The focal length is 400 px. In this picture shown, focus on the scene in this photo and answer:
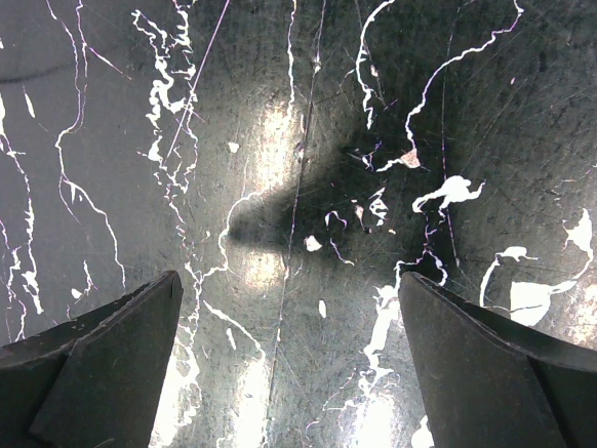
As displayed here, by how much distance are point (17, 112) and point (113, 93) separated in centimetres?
5.7

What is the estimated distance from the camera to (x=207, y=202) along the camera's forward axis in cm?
16.7

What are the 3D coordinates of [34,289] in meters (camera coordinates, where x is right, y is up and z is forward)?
(-0.147, -0.036, 0.219)

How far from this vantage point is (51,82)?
0.17 metres

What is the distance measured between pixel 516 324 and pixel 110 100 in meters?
0.17

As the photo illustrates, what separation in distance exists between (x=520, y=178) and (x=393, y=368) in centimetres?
8.9

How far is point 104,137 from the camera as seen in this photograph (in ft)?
0.57

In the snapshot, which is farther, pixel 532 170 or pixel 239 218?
pixel 239 218

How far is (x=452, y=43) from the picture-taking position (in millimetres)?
124

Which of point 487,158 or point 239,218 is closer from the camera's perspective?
point 487,158

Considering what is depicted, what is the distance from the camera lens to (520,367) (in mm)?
71

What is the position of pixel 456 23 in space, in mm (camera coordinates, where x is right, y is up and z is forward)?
(48, 61, 122)

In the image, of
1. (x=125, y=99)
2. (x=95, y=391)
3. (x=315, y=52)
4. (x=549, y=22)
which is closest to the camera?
(x=95, y=391)

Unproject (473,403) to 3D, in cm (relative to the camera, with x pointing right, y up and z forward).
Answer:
(4.0, -4.1, 9.0)

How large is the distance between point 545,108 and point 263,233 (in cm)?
10.6

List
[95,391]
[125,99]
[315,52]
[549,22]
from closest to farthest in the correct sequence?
1. [95,391]
2. [549,22]
3. [315,52]
4. [125,99]

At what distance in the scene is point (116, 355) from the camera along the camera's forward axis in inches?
3.71

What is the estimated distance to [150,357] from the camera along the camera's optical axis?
0.381 ft

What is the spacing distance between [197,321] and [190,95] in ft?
0.34

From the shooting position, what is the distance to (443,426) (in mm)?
108

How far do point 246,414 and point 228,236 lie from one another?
0.313 feet

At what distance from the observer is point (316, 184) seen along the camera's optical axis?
0.15m

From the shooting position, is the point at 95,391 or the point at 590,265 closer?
the point at 95,391
